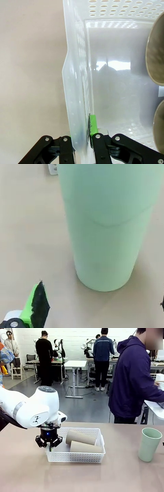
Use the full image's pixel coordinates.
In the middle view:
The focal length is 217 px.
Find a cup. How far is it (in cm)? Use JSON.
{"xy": [111, 202], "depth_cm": 14.1}
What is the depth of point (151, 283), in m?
0.24
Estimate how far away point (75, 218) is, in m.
0.17
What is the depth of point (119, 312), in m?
0.21
